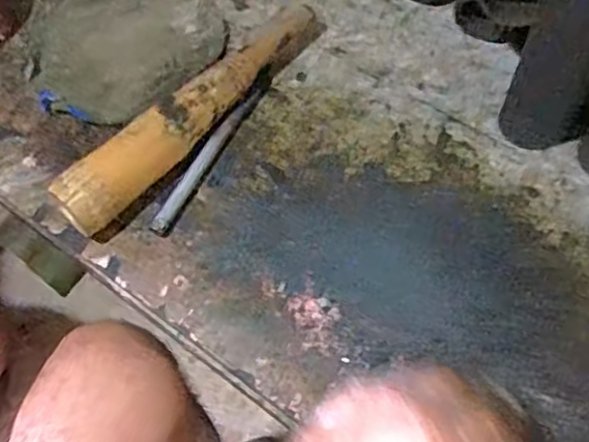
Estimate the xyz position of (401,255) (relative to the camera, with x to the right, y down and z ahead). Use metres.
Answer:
(0.084, 0.027, 0.504)

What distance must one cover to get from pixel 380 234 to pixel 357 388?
0.178 meters

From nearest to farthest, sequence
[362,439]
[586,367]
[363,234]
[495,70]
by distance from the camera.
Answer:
[362,439] → [586,367] → [363,234] → [495,70]

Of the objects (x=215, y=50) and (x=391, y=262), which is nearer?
(x=391, y=262)

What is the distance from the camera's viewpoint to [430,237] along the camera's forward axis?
51.0cm

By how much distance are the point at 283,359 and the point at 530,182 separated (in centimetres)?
25.1

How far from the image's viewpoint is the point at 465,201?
20.69 inches

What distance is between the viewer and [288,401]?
17.87 inches

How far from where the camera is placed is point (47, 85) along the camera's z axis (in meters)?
0.578

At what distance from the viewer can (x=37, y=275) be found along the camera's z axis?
3.577 ft

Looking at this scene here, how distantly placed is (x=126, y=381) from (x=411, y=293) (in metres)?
0.218

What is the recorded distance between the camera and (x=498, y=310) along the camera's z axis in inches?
18.96

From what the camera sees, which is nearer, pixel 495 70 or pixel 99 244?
pixel 99 244

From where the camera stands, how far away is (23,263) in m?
1.079

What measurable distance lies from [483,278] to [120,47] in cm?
38.2

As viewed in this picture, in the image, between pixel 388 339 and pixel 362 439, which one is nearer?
pixel 362 439

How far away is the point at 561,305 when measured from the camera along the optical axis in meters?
0.480

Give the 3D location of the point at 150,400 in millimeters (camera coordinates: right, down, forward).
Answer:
(-96, 119, 422)

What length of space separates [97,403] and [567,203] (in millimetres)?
386

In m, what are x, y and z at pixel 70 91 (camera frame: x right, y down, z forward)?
(-0.197, -0.114, 0.569)

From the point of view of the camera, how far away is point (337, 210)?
0.526 meters

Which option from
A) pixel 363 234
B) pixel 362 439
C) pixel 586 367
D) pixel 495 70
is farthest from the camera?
pixel 495 70

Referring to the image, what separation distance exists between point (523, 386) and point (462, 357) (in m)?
0.046
